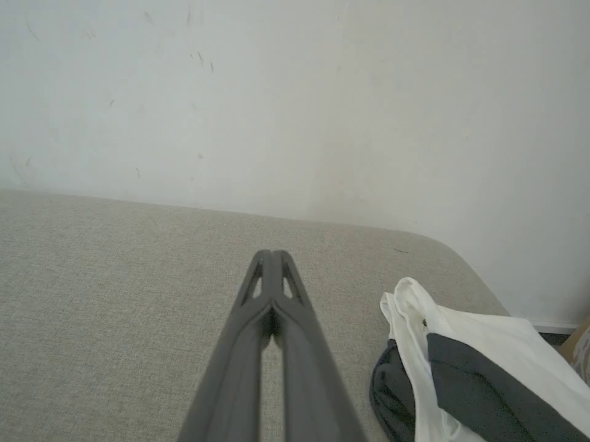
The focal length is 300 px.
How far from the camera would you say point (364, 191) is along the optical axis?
0.589m

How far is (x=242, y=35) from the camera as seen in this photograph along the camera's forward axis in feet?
1.466

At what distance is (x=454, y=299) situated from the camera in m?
0.361

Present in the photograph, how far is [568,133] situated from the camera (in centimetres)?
52.8

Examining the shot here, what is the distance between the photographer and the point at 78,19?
0.427 m

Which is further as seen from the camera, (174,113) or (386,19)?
(174,113)

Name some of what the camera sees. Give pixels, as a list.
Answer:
- T-shirt [496, 356]

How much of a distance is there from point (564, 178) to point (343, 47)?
18.76 inches

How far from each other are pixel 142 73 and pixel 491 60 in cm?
54.9

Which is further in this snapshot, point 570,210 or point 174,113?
point 570,210

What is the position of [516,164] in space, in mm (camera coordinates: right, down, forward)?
(399, -102, 561)

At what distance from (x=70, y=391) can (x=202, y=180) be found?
1.415 feet

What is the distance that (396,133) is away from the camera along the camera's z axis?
53.0cm

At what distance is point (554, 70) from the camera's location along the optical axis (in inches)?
18.71

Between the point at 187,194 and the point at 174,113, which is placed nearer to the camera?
the point at 174,113

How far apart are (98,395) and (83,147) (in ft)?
1.656

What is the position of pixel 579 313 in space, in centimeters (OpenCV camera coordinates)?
(70.0, 22.8, 76.0)

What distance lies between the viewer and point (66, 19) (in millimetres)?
426
